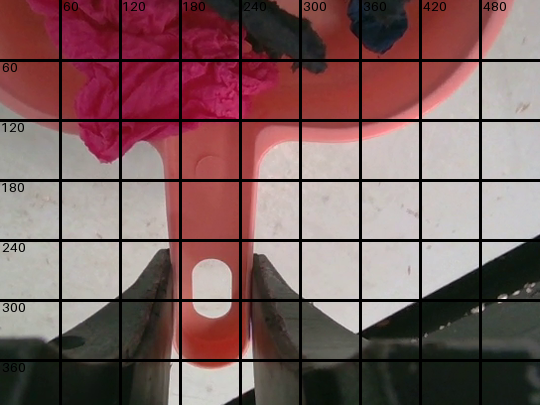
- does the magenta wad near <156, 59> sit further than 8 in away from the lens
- no
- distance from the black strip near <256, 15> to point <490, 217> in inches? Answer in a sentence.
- It comes to 6.2 in.
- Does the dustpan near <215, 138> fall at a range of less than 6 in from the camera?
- yes
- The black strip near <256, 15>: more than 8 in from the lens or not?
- no
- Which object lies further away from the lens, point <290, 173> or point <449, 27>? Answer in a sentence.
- Point <290, 173> is the more distant one.
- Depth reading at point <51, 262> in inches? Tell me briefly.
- Estimated at 8.1 in.
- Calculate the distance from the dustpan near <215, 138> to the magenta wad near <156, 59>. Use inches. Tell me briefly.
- Roughly 1.0 in in a straight line.
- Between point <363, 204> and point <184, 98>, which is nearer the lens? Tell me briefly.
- Point <184, 98>.
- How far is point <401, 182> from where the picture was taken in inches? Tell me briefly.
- Somewhere near 7.4 in.
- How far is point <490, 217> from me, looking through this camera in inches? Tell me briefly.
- Somewhere near 8.1 in.
